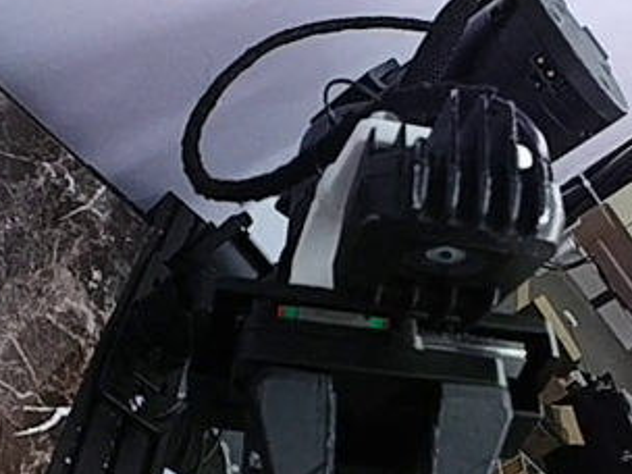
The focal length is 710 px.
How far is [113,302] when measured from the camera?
1.996 ft

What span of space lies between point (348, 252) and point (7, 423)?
0.390 metres

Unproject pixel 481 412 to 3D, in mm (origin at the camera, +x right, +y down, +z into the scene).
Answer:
(42, 45, 175)

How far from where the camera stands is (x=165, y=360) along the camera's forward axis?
591 mm

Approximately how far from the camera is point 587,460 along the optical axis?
318.2 centimetres

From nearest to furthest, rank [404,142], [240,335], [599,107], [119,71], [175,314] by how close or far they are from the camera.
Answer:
[404,142], [240,335], [599,107], [175,314], [119,71]

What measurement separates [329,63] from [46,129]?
0.290m

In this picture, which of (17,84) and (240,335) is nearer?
(240,335)

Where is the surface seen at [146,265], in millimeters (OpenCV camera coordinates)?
(-163, 24, 677)

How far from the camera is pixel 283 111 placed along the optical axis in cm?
73.1

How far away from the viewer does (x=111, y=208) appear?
0.688m

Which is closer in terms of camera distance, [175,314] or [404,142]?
[404,142]

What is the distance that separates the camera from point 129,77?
72.3 centimetres

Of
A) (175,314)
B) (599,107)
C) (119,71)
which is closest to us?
(599,107)

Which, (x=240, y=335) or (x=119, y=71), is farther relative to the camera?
(x=119, y=71)

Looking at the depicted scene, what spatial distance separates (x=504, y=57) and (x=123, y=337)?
1.462 ft

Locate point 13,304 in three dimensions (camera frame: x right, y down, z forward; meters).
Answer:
(-0.233, 0.046, 0.516)

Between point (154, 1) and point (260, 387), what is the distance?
1.965 feet

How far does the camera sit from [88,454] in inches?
18.99

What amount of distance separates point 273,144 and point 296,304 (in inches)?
22.63

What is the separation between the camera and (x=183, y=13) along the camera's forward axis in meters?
0.686

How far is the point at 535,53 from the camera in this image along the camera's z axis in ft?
0.692

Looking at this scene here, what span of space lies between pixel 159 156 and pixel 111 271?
178 millimetres
